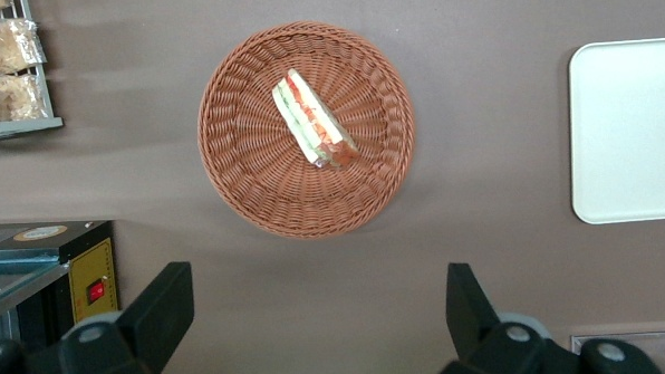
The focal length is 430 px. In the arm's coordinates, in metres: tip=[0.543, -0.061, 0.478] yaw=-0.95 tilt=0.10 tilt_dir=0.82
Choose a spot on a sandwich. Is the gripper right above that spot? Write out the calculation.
Sandwich: at (311, 121)
Where the gripper would land: (350, 150)
Offset right in the picture ≈ -0.046 m
Offset up in the picture ≈ 0.040 m
Picture right, in the arm's axes = (cos(yaw), sin(yaw)) = (cos(-0.95), sin(-0.95)) = (0.582, -0.813)
Picture up, in the arm's axes = (-sin(yaw), cos(yaw)) = (0.813, 0.582)
Move = offset right × picture right + offset up × picture up = -0.046 × (0.582, -0.813) + 0.040 × (0.813, 0.582) = (0.006, 0.061) m
Goal = tip + move = (0.543, -0.061) + (0.006, 0.061) = (0.549, 0.000) m
Distance to move = √(0.006² + 0.061²) = 0.061 m
Lined up (within 0.02 m)? 0.061 ≥ 0.02, so no
